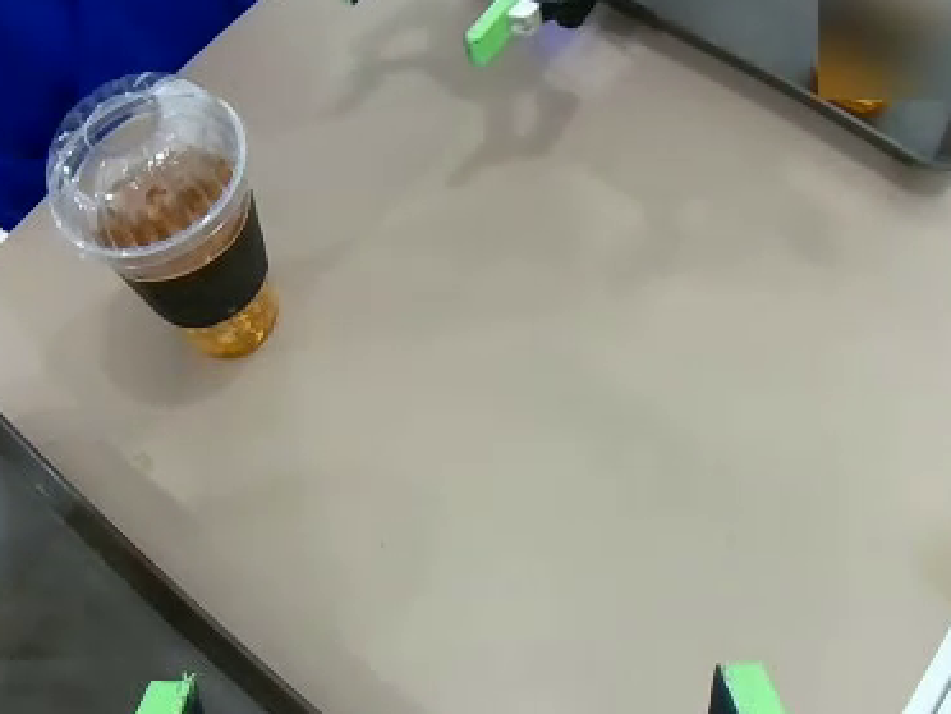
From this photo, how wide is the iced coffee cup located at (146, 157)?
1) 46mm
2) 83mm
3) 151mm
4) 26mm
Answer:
2) 83mm
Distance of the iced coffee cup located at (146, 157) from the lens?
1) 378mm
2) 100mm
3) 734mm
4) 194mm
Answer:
1) 378mm
